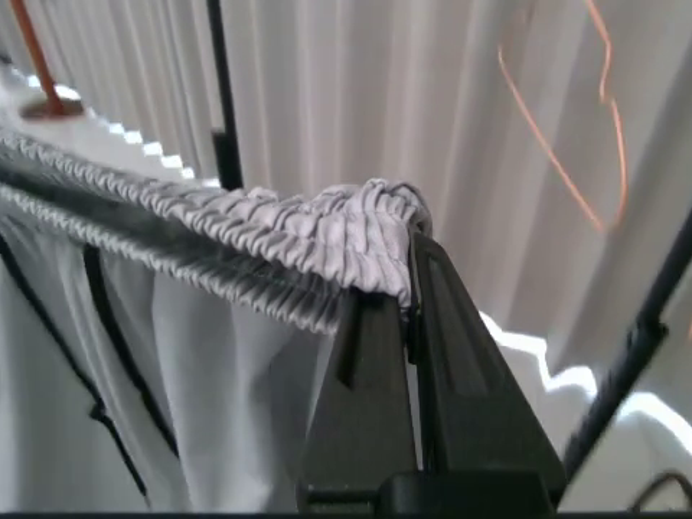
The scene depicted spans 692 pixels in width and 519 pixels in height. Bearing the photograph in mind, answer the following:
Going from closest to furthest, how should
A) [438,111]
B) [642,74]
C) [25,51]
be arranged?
[642,74] < [438,111] < [25,51]

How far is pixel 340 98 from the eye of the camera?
1.435m

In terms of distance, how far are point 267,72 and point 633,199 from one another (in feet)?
3.966

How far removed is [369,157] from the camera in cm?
150.6

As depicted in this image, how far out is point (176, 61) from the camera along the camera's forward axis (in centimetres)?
192.5

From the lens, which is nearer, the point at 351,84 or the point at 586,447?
the point at 586,447

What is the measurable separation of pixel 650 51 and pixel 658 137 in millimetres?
168

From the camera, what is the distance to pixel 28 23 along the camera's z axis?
2.717 m

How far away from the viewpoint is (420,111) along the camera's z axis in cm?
129.0

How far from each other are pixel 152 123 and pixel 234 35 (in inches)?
36.80

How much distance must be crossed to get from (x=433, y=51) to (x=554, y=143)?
0.389 m

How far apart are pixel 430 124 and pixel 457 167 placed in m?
0.145

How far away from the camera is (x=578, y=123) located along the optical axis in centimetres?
101.7

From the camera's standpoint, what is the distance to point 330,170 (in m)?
1.630

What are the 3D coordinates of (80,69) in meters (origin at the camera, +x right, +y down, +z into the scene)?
(-1.478, -1.056, 2.606)

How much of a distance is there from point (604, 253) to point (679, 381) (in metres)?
0.380

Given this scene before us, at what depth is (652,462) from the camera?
111.8 cm

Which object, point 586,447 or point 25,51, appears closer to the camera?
point 586,447

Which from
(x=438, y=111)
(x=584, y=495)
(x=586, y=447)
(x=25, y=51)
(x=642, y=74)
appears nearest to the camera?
(x=586, y=447)

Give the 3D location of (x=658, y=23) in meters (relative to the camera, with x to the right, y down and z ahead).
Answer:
(0.581, -0.439, 0.839)

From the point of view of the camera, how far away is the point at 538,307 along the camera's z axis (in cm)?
131.4

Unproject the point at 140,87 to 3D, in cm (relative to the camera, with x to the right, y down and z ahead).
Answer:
(-98.5, -82.8, 224.8)

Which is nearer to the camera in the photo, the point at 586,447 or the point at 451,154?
the point at 586,447
